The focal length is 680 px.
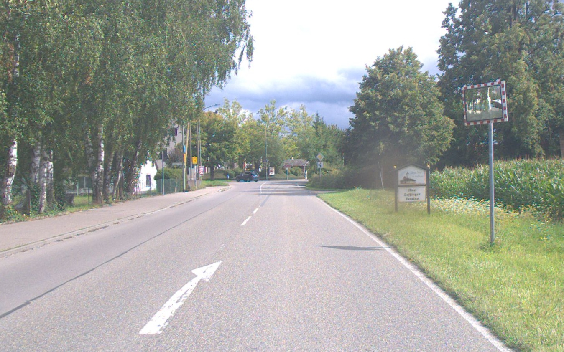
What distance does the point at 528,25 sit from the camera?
5557 cm

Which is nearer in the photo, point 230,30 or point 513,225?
point 513,225

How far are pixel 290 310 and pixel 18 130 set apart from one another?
546 inches

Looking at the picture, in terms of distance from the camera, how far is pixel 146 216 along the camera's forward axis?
79.4 feet

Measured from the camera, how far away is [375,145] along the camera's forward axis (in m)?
48.2

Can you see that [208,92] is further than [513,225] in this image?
Yes

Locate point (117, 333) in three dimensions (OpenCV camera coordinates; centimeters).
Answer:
(-153, 140, 641)

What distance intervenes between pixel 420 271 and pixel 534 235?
671 centimetres

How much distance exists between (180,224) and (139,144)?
56.5ft

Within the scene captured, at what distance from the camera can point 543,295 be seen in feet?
24.8

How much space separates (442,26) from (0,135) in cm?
4869

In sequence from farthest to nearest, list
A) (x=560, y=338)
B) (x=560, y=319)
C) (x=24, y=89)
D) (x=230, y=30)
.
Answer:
(x=230, y=30) → (x=24, y=89) → (x=560, y=319) → (x=560, y=338)

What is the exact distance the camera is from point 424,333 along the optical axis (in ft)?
20.3

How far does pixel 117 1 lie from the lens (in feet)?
60.9

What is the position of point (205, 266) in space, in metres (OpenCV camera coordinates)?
(-1.17, 1.32, 10.43)

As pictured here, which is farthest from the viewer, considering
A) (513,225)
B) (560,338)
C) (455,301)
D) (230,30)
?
(230,30)

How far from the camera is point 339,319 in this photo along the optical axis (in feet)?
22.3

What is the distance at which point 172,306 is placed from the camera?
7.57 meters

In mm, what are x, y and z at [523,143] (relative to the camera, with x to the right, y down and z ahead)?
(20413, -2642, 55999)

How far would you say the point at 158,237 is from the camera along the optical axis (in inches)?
618

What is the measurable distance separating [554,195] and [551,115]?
130 feet

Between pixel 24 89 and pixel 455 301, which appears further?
pixel 24 89

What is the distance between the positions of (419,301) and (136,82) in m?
15.3
